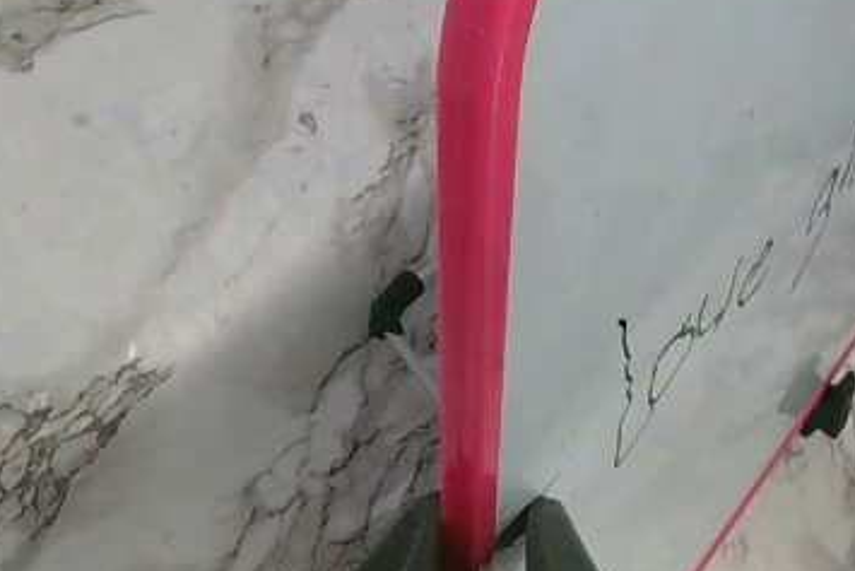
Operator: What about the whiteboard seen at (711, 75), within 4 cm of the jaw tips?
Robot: No
